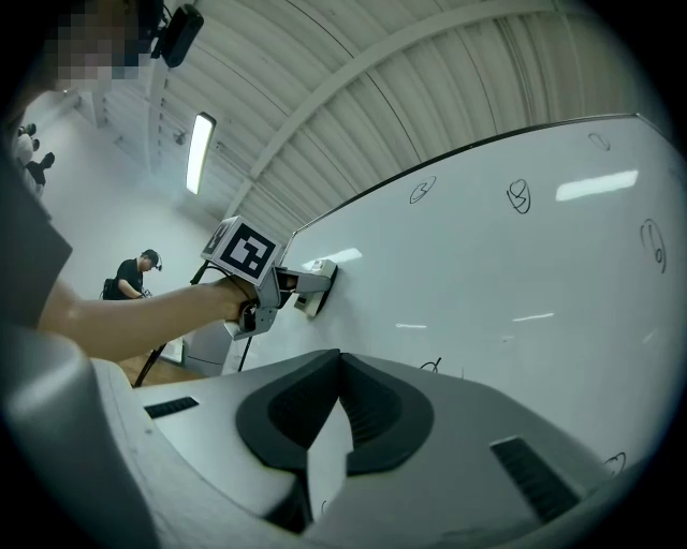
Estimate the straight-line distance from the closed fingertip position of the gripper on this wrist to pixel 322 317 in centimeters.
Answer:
18.9

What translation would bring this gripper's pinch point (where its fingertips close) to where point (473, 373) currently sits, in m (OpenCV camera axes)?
(0.129, 0.042, 0.007)

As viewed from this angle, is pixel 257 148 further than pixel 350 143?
Yes

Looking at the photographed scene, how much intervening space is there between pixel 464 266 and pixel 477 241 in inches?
1.52

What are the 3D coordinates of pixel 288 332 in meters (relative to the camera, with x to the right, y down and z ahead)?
(-0.124, 0.133, 0.338)

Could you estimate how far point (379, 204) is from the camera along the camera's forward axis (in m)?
0.349

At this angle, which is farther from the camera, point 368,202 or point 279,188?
point 279,188

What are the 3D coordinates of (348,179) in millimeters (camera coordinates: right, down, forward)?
(42, -914, 1452)

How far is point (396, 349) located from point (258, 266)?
0.638 ft

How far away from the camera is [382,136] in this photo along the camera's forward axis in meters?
1.058

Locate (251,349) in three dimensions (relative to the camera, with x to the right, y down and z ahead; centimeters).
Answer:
(-26.9, 22.1, 41.0)

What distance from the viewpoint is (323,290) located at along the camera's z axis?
0.279m

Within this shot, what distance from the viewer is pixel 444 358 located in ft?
0.456

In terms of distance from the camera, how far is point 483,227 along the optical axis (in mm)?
168

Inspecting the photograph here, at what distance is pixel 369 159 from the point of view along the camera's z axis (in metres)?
1.247

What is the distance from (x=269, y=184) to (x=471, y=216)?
203.8 cm

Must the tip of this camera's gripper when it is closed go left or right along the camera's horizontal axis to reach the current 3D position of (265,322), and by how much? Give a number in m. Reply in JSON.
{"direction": "left", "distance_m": 0.108}

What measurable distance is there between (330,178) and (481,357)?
1729 millimetres

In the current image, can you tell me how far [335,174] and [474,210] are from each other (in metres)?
1.541

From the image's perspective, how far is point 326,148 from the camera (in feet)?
3.992

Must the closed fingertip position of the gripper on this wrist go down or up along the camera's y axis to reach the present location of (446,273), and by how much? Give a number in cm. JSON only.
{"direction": "up", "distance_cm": 5.2}

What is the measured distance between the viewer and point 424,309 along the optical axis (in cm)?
18.0

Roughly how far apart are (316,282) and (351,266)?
80 millimetres

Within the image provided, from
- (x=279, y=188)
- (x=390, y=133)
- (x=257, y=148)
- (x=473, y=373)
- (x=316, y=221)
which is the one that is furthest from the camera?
(x=279, y=188)

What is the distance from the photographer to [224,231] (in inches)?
6.74

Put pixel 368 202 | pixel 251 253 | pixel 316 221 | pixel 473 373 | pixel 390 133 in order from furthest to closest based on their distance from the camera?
pixel 390 133 → pixel 316 221 → pixel 368 202 → pixel 251 253 → pixel 473 373

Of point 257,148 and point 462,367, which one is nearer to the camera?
point 462,367
